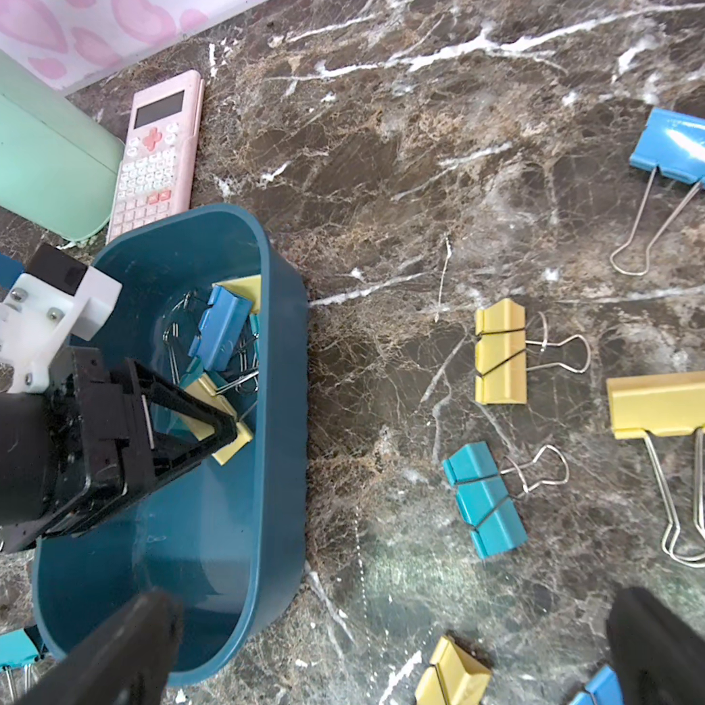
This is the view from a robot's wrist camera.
From the camera, how far is the blue clip at <225, 316>?
The z-distance from the camera to the blue clip at <225, 316> is 12.2 in.
How far are the fingers' ends from the yellow binder clip at <685, 403>?
Straight-line range from the fingertips to the yellow binder clip at <685, 403>: 7.0 in.
For alignment with the blue clip at <225, 316>, is a left correction of the hand required?
Yes.
